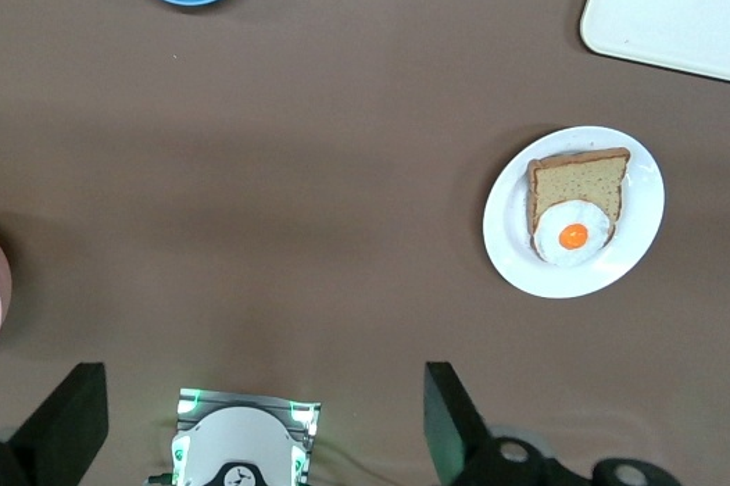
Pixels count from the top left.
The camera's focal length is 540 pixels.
Suppose a life-size photo of the round white plate at (516,261) is scaled to the real-world size of the fried egg at (572,227). Does it get reduced? -> yes
If x were measured leftward from the right edge, which of the round white plate at (516,261) and the image centre would have the higher x, the centre or the object? -> the centre
In the sentence 'the fried egg at (572,227) is ___ than the round white plate at (516,261)', which word makes the sentence false, smaller or bigger? -> bigger
